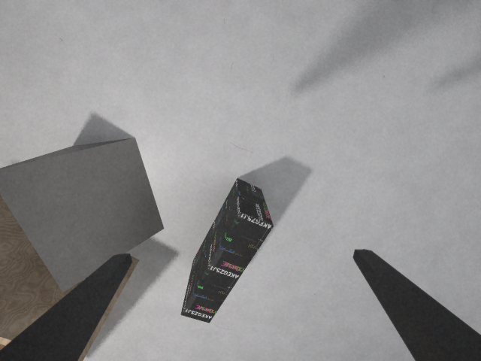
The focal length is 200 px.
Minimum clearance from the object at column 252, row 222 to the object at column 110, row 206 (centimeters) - 5.2 cm
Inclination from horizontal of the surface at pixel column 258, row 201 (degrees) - 90°
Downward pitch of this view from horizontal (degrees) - 68°
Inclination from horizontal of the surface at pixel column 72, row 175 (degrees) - 51°
